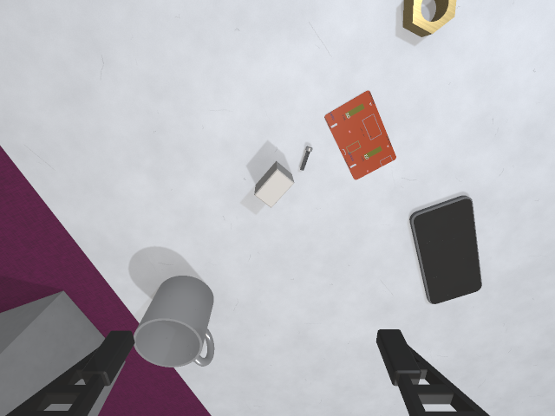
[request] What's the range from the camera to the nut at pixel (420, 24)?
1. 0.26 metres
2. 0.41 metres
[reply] 1.
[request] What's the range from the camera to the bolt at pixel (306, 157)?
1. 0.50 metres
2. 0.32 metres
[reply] 2.
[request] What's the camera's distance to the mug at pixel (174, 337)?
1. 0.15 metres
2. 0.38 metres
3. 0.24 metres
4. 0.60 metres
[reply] 2.
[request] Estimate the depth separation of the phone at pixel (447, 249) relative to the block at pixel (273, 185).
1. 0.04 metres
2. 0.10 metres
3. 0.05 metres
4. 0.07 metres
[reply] 4.
